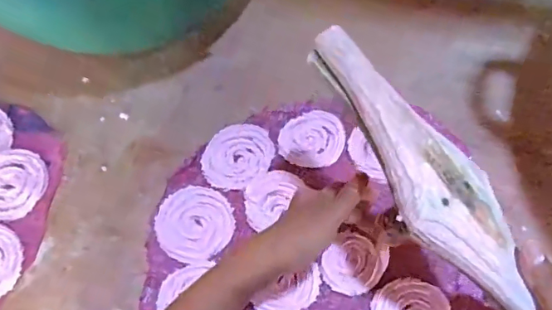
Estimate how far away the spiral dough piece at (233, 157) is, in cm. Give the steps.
Edge pixels: (200, 155), (275, 155)
Actual span ≈ 8.3 cm
Span in pixels = 275 - 200 = 75 px
Focal length ≈ 490 px
Distance from the camera = focal length × actual span / span in pixels = 490 × 8.3 / 75 = 54.2 cm
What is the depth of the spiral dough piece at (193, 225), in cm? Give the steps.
Edge pixels: (152, 225), (235, 225)
Actual span ≈ 8.6 cm
Span in pixels = 235 - 152 = 83 px
Distance from the camera = focal length × actual span / span in pixels = 490 × 8.6 / 83 = 50.8 cm
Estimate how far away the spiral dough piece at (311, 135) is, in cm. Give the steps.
Edge pixels: (277, 139), (346, 139)
Actual span ≈ 7.7 cm
Span in pixels = 346 - 277 = 69 px
Distance from the camera = focal length × actual span / span in pixels = 490 × 7.7 / 69 = 54.7 cm
